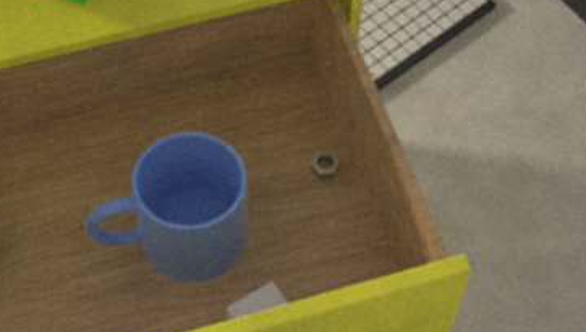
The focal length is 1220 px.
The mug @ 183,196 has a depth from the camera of 915 millimetres.
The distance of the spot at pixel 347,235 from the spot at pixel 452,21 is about 683 millimetres.
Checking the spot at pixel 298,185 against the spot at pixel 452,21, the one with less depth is the spot at pixel 298,185.
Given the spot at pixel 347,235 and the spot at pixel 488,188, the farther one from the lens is the spot at pixel 488,188.
